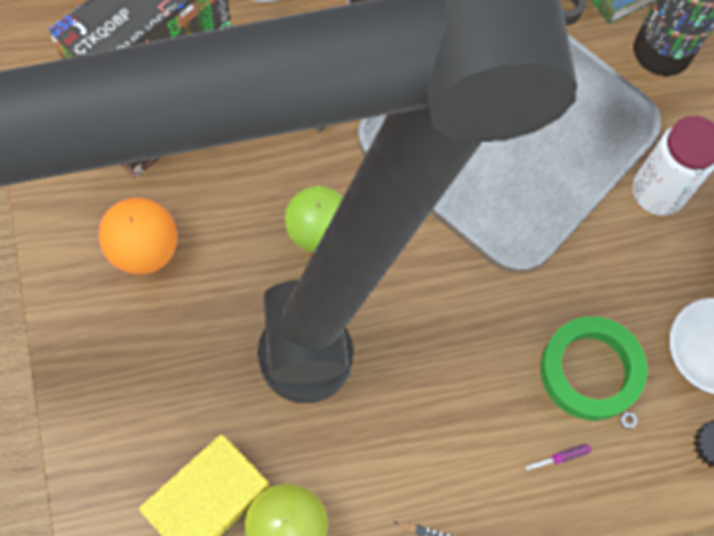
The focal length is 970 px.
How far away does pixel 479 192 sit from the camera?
1133mm

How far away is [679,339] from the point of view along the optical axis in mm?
1070

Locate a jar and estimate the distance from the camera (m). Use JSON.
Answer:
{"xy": [679, 165], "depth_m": 1.037}

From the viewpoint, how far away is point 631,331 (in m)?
1.081

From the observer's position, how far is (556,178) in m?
1.144

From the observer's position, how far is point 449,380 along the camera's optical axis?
1.050 metres

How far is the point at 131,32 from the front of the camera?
3.090 feet

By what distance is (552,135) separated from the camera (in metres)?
1.165

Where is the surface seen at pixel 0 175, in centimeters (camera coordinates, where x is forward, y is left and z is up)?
(52.7, 18.9, 4.9)

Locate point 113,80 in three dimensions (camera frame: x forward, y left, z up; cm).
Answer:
(50.9, 12.4, 9.5)

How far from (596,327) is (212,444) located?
43.2 cm

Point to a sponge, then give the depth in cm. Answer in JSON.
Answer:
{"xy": [204, 499], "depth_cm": 95.3}

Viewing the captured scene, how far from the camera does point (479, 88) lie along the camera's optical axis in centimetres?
49.4
